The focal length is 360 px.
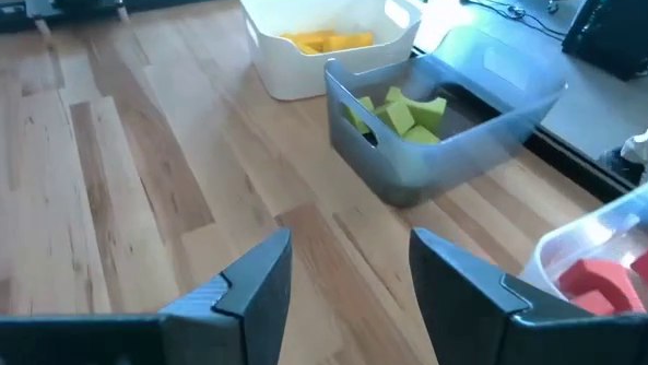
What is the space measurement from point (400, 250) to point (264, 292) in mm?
224

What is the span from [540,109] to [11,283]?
43.4 cm

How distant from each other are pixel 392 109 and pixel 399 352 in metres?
0.217

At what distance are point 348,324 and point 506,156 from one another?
0.235 metres

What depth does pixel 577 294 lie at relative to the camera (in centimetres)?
24.8

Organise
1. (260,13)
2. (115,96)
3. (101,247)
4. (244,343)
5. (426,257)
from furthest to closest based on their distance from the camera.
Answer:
(260,13) > (115,96) > (101,247) > (426,257) > (244,343)

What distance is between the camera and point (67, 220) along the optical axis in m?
0.280

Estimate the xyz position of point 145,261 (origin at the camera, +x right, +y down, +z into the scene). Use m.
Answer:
(-0.132, 0.059, 0.260)

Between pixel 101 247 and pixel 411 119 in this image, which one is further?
pixel 411 119

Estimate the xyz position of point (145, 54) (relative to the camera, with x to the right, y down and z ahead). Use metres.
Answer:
(-0.239, -0.172, 0.471)

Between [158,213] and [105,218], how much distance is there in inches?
1.63

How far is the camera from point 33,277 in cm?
24.6

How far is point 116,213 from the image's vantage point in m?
0.287

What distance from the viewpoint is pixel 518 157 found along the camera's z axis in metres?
0.367

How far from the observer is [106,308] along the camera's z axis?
0.234 m

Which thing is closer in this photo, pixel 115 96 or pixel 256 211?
pixel 256 211

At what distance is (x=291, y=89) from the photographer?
0.401m

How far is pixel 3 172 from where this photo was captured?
1.031 ft

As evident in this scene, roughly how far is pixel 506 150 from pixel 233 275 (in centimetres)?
33.2

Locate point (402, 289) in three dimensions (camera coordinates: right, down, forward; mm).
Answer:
(58, 78, 259)

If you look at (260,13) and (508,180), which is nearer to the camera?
(508,180)

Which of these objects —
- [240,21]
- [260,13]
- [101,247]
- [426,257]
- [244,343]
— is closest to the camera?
[244,343]

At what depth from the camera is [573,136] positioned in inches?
16.58
